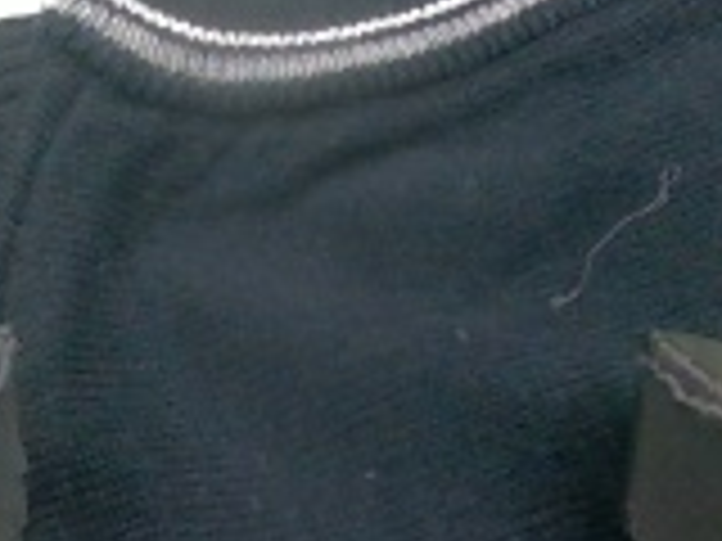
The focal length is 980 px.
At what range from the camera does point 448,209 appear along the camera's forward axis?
0.14 meters

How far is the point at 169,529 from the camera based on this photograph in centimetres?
10.5

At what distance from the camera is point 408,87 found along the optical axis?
0.15 meters

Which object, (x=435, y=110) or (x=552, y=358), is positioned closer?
(x=552, y=358)

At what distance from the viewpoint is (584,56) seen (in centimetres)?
16.0

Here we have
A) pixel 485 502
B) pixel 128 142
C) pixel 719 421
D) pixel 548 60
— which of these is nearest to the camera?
pixel 719 421

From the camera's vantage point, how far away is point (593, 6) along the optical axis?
164 millimetres

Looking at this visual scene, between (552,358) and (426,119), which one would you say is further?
(426,119)

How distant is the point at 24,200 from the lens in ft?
0.42

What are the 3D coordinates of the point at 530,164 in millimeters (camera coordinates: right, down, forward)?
(24, -15, 147)

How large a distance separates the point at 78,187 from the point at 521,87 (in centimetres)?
6.9

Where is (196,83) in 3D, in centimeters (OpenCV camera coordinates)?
(-2.4, -2.7, 14.1)

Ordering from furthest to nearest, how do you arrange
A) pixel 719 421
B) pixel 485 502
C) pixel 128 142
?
pixel 128 142 → pixel 485 502 → pixel 719 421

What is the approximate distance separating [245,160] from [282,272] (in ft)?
0.06

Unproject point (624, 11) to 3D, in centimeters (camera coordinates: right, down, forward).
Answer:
(4.1, -4.1, 16.5)

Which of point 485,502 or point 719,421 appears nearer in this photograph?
point 719,421

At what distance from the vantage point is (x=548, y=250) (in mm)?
140

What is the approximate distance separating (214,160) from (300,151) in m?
0.01

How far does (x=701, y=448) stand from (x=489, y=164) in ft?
0.21

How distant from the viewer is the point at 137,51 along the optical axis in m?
0.14

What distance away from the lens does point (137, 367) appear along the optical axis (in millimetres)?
120

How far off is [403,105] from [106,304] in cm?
5.4
